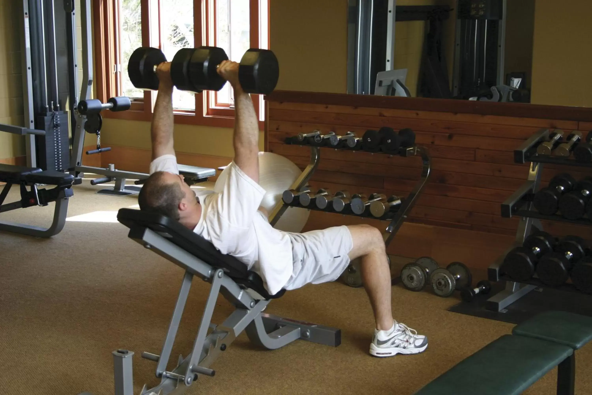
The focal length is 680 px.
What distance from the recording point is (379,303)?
267 centimetres

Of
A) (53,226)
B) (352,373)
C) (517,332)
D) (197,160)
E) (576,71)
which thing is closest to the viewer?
(517,332)

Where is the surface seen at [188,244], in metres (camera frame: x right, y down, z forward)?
(-0.35, 0.15, 2.24)

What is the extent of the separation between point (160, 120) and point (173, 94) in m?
4.15

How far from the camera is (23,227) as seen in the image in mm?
4504

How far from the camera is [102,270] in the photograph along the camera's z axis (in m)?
3.79

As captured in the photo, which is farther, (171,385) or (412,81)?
(412,81)

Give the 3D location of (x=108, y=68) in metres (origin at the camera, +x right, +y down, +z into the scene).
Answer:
(-1.83, -1.26, 6.63)

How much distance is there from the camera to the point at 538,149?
3.19 meters

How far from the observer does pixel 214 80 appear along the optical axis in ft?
7.48

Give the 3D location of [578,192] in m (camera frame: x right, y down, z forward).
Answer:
(1.27, -0.02, 3.07)

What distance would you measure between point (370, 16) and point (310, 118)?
0.73 m

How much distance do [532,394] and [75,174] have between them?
4367 mm

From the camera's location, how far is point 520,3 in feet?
11.7

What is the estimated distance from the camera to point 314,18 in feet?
14.2

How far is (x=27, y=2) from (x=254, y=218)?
434 centimetres

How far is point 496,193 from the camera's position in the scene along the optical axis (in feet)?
12.1

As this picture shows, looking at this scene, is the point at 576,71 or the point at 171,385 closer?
the point at 171,385

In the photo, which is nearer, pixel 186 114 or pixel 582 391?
pixel 582 391

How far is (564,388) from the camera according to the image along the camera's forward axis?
83.8 inches

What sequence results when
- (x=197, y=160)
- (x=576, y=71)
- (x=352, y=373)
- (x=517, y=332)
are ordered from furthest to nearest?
(x=197, y=160) → (x=576, y=71) → (x=352, y=373) → (x=517, y=332)

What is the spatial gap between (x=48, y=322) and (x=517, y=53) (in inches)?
106

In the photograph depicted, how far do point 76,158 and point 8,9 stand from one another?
149cm
